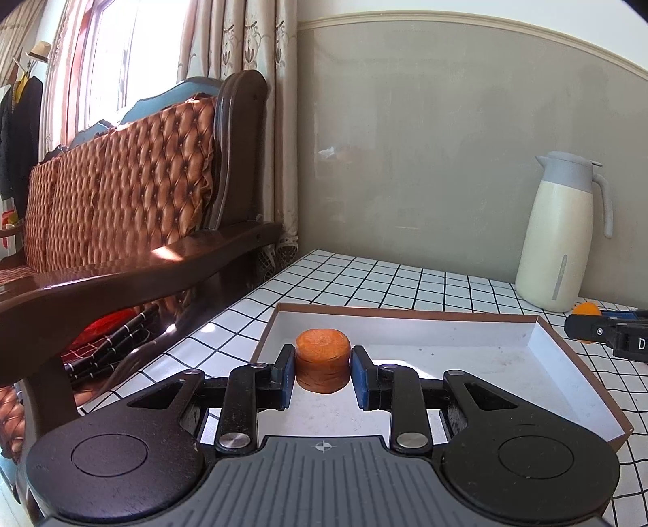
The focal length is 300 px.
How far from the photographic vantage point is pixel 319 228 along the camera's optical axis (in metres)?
0.69

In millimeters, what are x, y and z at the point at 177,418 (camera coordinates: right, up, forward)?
(-37, -35, 65)

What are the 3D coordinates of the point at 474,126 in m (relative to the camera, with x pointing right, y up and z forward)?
(0.296, 0.300, 0.485)

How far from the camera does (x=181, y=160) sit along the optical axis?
20.96 inches

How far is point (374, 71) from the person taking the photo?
519 millimetres

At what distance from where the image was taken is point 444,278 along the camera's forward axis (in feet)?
1.77

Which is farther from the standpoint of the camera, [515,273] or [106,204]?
[106,204]

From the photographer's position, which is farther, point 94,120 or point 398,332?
point 94,120

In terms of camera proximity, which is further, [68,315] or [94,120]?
[94,120]

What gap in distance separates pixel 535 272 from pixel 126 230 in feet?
2.80

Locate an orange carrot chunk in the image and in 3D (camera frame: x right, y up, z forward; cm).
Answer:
(322, 360), at (0.0, -3.6, 13.0)

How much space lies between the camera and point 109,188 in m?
0.65

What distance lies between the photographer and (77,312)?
237 mm

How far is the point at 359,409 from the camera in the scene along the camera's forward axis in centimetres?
24.5

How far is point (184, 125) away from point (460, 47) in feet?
1.94

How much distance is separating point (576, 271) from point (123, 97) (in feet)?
5.38

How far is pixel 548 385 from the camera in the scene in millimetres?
254

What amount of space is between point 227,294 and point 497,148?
59.4cm
